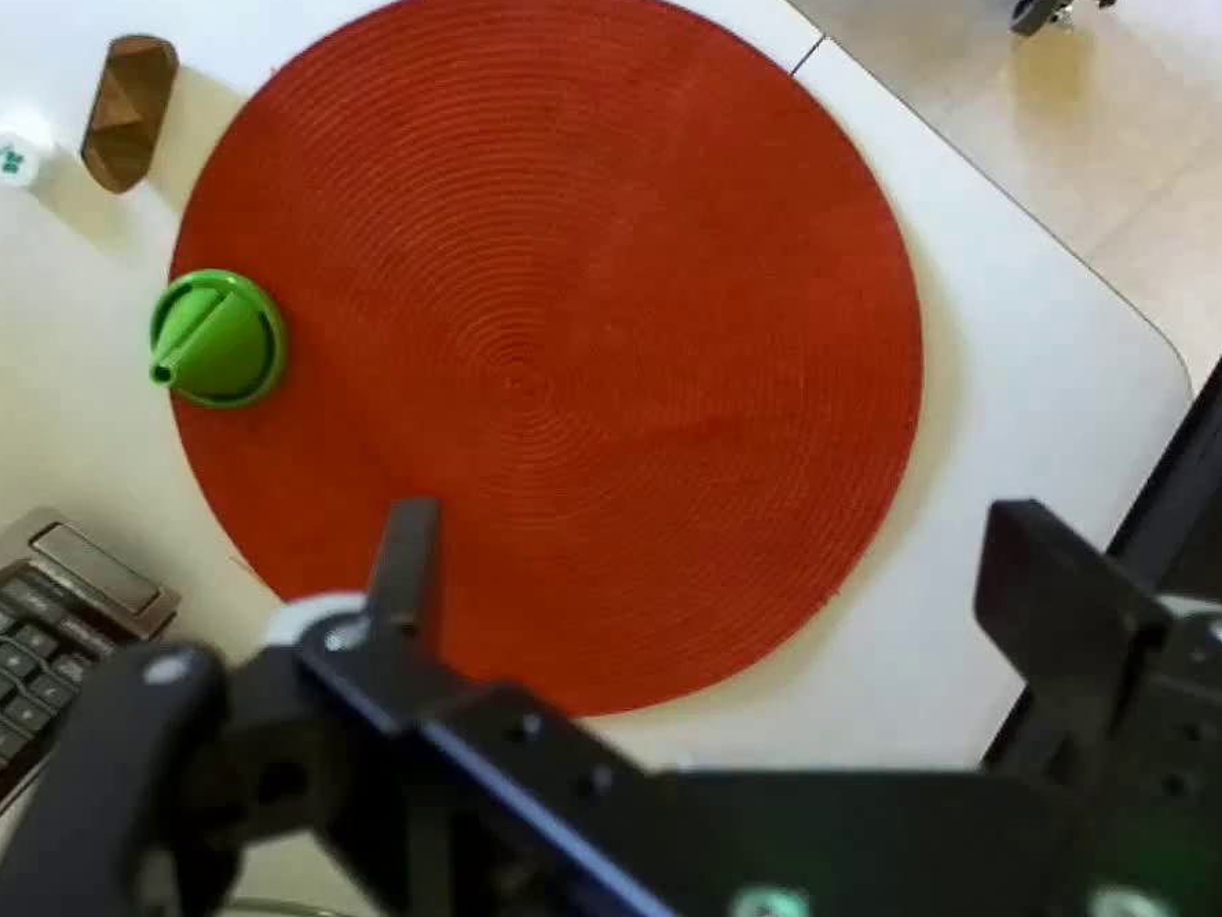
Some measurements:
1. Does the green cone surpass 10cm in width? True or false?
false
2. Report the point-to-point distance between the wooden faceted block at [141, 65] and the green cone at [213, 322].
12.0cm
